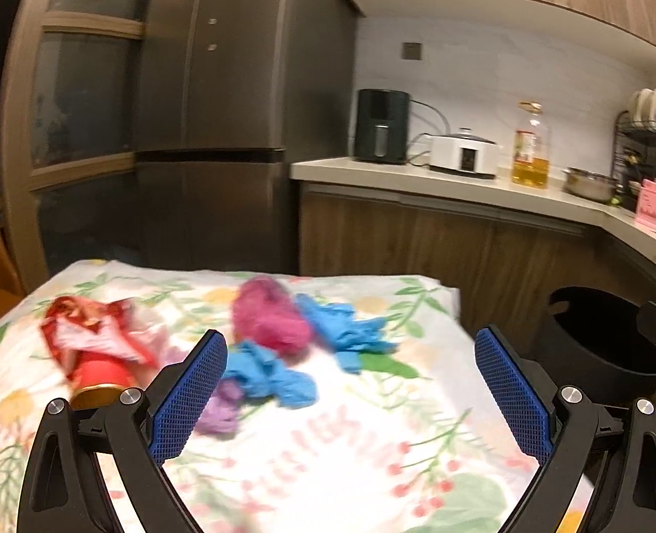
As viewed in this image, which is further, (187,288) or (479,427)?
(187,288)

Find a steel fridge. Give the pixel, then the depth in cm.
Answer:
(213, 92), 80.7 cm

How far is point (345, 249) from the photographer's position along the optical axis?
98.7 centimetres

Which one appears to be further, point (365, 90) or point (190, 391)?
point (365, 90)

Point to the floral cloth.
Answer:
(355,457)

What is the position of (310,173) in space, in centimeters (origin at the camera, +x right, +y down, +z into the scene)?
(-5.6, -28.4, 91.6)

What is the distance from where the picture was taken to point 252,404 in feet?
0.881

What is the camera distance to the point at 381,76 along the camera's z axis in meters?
1.218

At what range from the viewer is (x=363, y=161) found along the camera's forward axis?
1.157 meters

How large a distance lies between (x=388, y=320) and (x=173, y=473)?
347 millimetres

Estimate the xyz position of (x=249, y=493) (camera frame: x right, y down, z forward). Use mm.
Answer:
(-63, 174, 185)

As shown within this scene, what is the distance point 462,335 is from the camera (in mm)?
404

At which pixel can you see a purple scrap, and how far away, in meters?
(221,411), 0.232 meters

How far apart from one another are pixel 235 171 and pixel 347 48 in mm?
791

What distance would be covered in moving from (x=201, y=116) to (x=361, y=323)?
86.3cm

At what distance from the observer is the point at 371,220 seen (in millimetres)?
920

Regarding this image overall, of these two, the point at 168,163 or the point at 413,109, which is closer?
the point at 168,163

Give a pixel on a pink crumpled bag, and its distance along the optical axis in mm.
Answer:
(269, 320), 296 mm

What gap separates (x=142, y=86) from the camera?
3.016 feet

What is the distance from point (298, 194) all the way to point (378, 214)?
276 mm

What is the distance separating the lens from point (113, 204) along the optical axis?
1071mm
